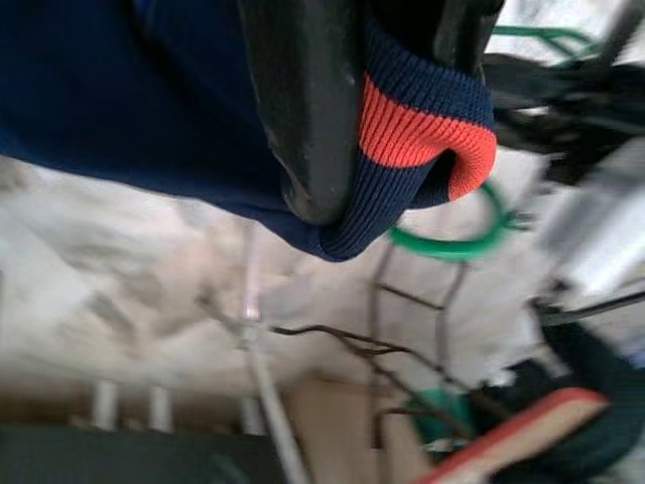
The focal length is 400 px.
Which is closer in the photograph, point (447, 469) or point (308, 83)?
point (308, 83)

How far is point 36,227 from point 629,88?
106.2 cm

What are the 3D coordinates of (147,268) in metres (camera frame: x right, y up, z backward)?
(-0.461, -0.053, -1.051)

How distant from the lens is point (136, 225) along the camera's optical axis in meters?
0.959

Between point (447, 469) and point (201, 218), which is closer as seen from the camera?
point (447, 469)

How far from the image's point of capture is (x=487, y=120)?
0.061 meters

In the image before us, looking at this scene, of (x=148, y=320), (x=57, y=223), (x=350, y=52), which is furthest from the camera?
(x=148, y=320)

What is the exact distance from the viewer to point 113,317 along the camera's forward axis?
3.699ft

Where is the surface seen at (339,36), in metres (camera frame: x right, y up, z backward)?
(0.002, 0.033, -0.063)

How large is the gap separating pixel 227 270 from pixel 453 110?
1.126 metres

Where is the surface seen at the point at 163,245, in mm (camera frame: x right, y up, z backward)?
(-405, 7, -1018)

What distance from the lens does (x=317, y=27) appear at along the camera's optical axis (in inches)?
2.49

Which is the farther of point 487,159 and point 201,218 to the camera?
point 201,218

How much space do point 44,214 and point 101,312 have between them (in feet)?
1.082

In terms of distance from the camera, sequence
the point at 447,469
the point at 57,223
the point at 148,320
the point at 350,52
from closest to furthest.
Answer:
the point at 350,52, the point at 447,469, the point at 57,223, the point at 148,320

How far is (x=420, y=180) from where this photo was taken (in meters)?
0.069

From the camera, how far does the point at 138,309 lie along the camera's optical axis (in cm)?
113.7

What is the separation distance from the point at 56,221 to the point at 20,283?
0.211m

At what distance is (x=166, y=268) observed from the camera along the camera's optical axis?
1069mm

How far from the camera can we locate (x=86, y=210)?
904 millimetres

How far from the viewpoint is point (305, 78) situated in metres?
0.065

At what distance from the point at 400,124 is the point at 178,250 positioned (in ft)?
3.462

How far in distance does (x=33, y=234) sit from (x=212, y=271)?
1.387 feet
